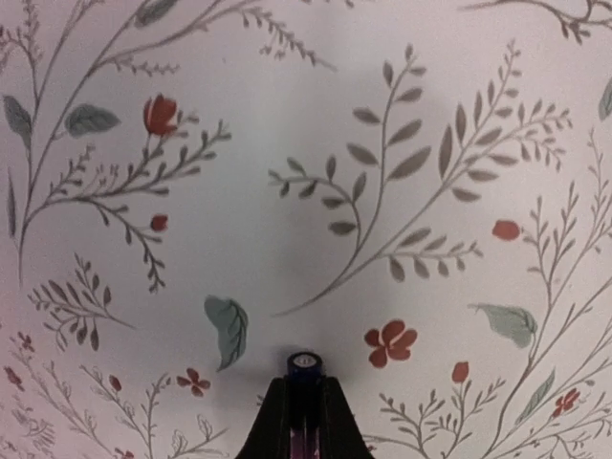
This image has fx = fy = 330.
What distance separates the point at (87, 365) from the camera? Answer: Approx. 10.6 cm
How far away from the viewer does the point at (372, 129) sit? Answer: Approx. 7.8 cm
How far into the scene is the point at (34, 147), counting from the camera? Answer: Approx. 8.6 cm
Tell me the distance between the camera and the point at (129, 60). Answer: Approx. 7.7 cm
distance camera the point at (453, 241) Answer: Approx. 8.3 cm
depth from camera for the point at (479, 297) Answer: Approx. 8.6 cm
